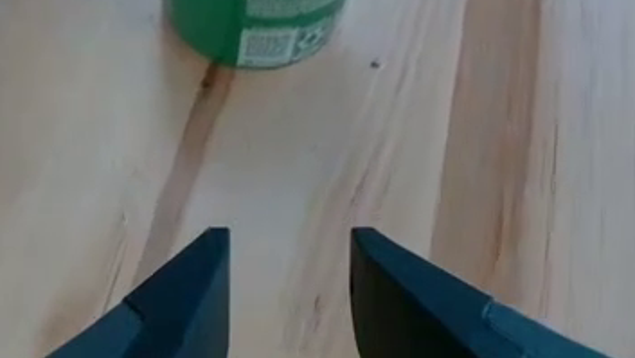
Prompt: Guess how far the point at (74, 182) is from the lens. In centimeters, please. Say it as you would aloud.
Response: eighteen centimetres

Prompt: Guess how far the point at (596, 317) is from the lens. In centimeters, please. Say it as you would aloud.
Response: twenty centimetres

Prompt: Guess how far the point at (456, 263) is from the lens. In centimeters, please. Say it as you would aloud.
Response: nineteen centimetres

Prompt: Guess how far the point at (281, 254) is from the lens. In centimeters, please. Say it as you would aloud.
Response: eighteen centimetres

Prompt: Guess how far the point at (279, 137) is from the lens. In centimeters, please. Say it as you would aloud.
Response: twenty centimetres

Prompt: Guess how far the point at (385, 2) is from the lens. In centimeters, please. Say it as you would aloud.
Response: twenty-two centimetres

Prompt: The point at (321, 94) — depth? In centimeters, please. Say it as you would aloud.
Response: twenty centimetres

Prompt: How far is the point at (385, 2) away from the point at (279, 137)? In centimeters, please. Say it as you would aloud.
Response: seven centimetres

